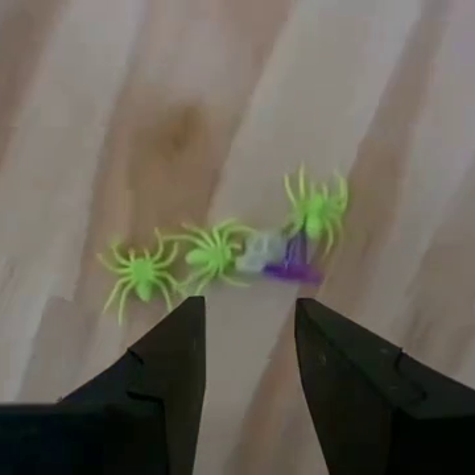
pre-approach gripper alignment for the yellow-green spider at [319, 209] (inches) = right 1; up 1
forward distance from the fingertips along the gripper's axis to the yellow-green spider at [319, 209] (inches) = 2
